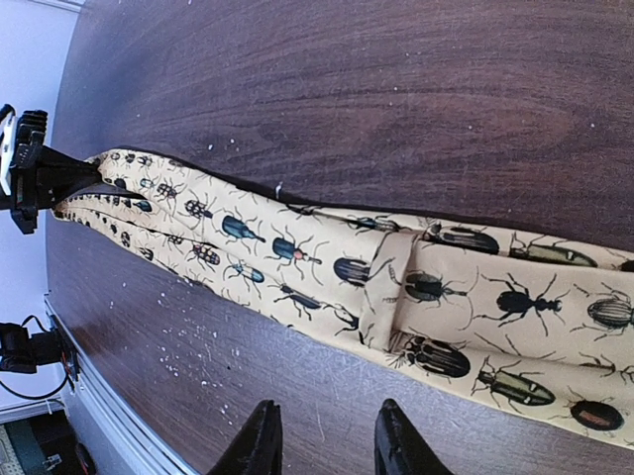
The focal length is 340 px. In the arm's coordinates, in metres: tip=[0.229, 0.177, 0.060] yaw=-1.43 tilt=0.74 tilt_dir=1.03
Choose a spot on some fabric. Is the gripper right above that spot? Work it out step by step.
Fabric: pixel (511, 321)
Where the gripper would land: (385, 373)
Error right in the image ~ 0.047 m
Error up in the image ~ 0.025 m
Image right, in the arm's axes = (cos(yaw), sin(yaw)) = (cos(-1.43), sin(-1.43)) = (0.140, -0.990)
Image up, in the arm's axes = (-sin(yaw), cos(yaw)) = (0.990, 0.140)
Move = error right * image right + error up * image up = 0.047 * (0.140, -0.990) + 0.025 * (0.990, 0.140) = (0.031, -0.043) m
Goal = tip + move = (0.229, 0.177) + (0.031, -0.043) = (0.260, 0.134) m
Distance to move = sqrt(0.031**2 + (-0.043)**2) = 0.053 m
Lined up (within 0.02 m)? 0.053 >= 0.02, so no
